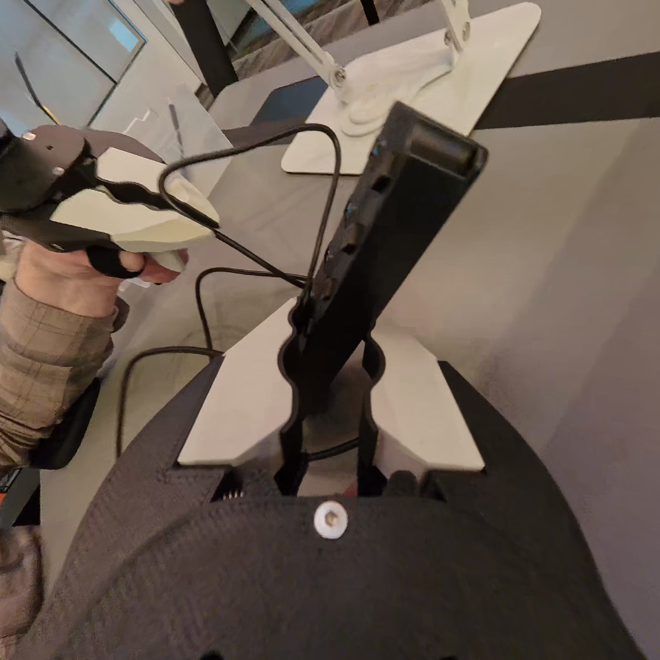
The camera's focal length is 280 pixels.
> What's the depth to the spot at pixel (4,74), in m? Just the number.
3.093
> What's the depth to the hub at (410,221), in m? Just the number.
0.081
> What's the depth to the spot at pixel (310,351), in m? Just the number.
0.124
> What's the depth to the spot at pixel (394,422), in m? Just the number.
0.072
